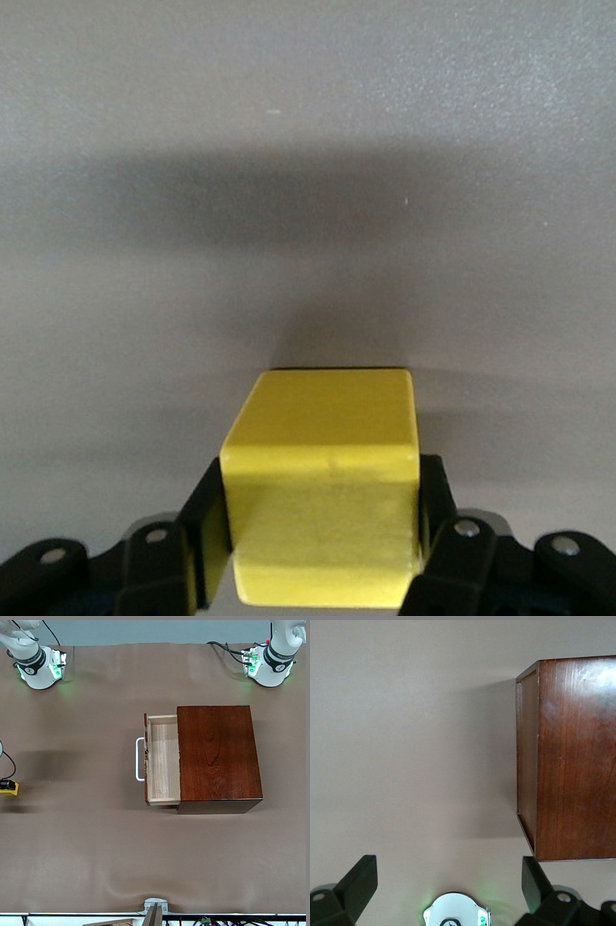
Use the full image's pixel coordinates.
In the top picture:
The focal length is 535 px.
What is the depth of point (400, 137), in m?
0.155
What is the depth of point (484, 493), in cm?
18.3
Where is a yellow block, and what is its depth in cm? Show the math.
Pixel: (320, 485)
Endpoints: (224, 491), (417, 486)
Apparent span = √((417 - 224)² + (491 - 486)²) = 193 px
Actual span ≈ 4.7 cm
Depth = focal length · actual span / apparent span = 535 · 4.7 / 193 = 13.0 cm
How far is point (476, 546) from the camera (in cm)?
10.9
